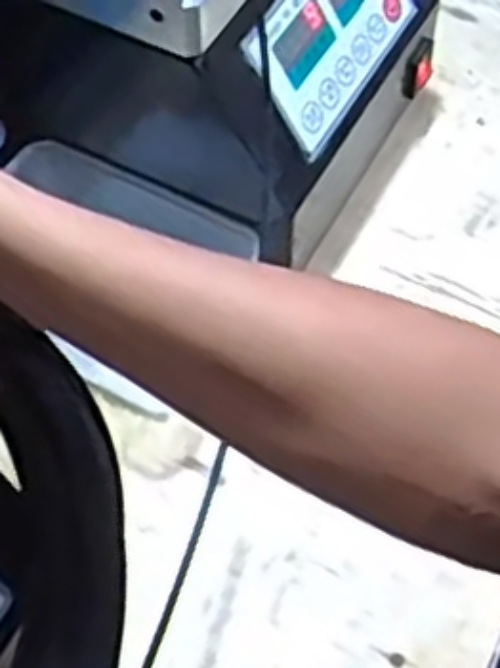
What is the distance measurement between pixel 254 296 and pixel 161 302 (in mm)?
33

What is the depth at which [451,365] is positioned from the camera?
41.0 centimetres

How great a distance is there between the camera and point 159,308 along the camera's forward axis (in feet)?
1.324

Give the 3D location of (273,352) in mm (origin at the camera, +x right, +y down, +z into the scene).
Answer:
(9, 6, 405)

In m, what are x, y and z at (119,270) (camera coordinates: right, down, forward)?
(-0.046, -0.023, 0.404)

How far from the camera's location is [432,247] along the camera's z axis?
2.554ft

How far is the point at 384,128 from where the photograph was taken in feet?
2.649

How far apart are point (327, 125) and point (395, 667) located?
30.3cm

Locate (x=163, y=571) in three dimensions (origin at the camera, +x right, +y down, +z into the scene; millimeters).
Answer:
(-46, 125, 644)

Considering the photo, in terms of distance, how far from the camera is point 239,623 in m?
0.646

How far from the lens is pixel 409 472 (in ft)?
1.336

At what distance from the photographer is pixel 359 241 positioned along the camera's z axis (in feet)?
2.573

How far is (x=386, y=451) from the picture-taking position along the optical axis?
1.336ft

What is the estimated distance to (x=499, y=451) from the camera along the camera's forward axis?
398 mm

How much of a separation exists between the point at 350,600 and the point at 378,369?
27.7 cm
